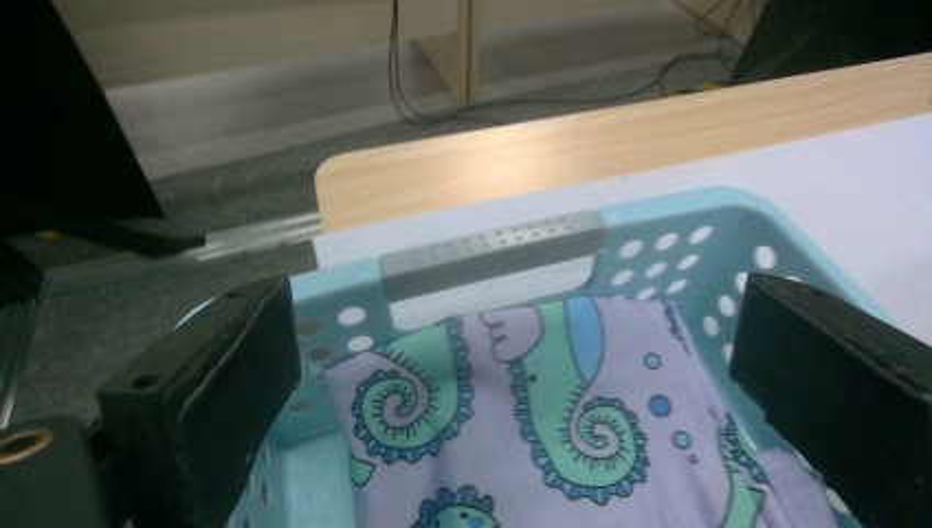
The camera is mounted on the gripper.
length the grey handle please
7.9 cm

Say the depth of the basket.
18.6 cm

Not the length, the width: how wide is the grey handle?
1.6 cm

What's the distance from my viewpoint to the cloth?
17.4 cm

